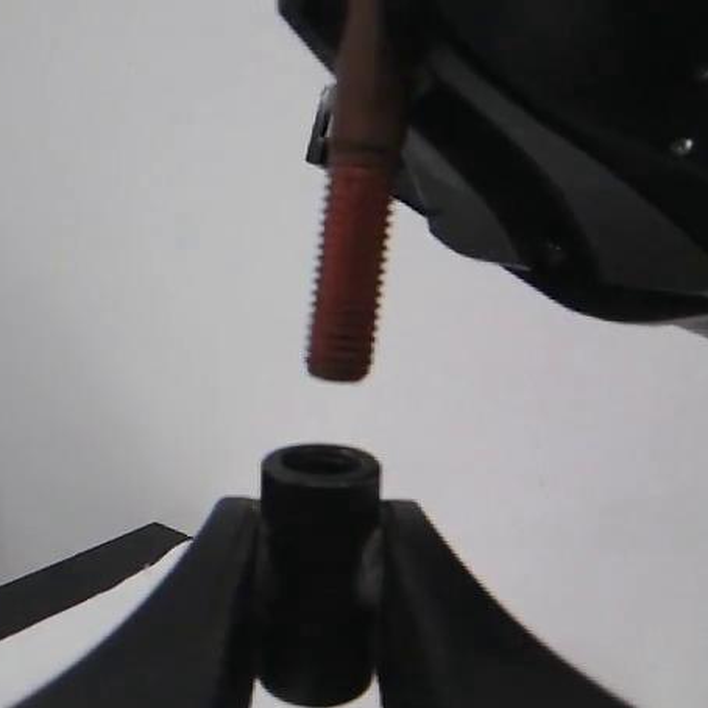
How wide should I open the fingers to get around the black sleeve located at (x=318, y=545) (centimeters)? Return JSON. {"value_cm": 1.3}
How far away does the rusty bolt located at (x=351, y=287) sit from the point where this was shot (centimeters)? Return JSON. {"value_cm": 8.1}
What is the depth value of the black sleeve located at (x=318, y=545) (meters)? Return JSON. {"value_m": 0.101}
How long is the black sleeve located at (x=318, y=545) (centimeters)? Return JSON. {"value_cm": 3.5}
